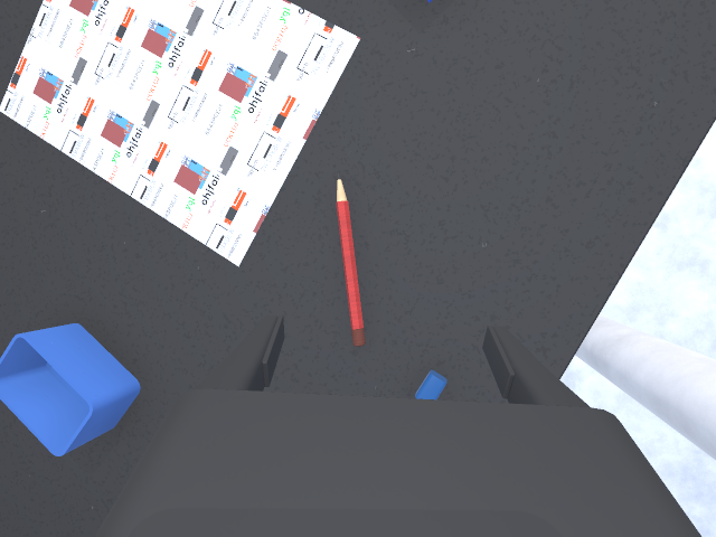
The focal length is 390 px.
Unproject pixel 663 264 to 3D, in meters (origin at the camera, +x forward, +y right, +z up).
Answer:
(0.962, 0.762, 0.010)

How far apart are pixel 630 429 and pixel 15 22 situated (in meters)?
1.365

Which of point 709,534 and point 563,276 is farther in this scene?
point 709,534

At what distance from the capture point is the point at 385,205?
1.001 feet

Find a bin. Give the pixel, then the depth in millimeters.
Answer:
(54, 396), 358 millimeters

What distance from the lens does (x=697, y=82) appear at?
259 mm

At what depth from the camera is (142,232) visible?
0.351m

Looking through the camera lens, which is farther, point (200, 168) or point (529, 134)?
point (200, 168)

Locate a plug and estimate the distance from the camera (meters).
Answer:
[431,386], 0.290 meters

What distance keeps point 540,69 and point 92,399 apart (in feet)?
1.401

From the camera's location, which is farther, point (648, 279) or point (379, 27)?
point (648, 279)

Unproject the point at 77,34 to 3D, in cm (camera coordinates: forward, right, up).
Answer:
(35.7, -25.9, 21.7)

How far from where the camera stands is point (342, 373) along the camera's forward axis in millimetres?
317

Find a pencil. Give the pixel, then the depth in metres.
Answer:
[349,266], 0.303 metres

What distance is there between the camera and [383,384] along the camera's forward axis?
311 mm

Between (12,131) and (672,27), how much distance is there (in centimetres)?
56.2

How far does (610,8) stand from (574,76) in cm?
4.9

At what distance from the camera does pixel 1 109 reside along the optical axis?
1.242ft

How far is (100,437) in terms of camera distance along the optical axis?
37.0 cm

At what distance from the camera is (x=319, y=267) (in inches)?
12.53
